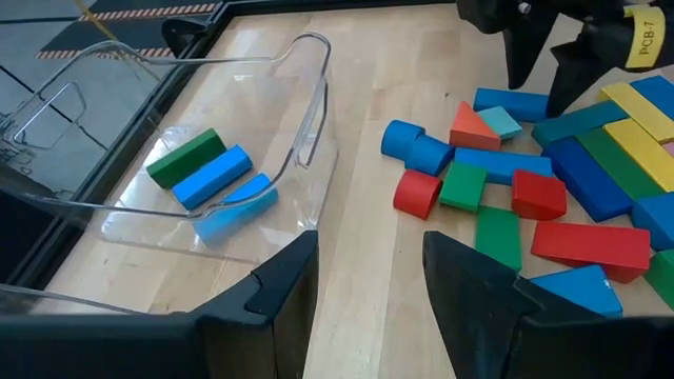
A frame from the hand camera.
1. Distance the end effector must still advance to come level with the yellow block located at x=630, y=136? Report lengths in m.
0.175 meters
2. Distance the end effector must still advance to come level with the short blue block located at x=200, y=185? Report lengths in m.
0.198 meters
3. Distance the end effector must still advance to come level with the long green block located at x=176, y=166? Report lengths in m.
0.223 meters
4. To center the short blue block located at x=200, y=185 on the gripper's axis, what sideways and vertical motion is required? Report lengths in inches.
5.4 inches to the left, then 1.8 inches down
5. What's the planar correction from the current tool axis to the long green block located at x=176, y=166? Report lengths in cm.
17.0 centimeters to the left, then 3.3 centimeters down
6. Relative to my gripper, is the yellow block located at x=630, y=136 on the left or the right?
right
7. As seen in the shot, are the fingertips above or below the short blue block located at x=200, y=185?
below
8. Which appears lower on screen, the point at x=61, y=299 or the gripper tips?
the point at x=61, y=299
